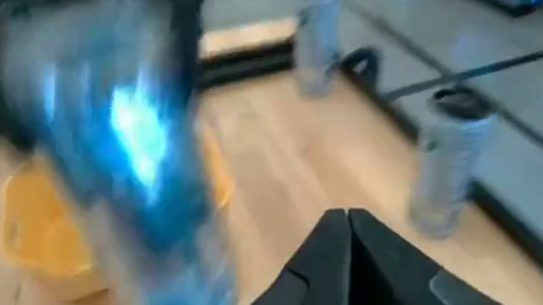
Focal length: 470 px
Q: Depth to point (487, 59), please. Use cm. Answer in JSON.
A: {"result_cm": 250.4}
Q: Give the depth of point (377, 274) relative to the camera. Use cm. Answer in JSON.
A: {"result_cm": 7.7}
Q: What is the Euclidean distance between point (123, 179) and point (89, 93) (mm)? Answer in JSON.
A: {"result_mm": 27}
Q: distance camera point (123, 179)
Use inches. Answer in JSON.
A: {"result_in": 5.7}
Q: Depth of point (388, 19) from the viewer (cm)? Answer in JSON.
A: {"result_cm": 297.0}
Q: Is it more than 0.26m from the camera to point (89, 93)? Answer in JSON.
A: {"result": false}
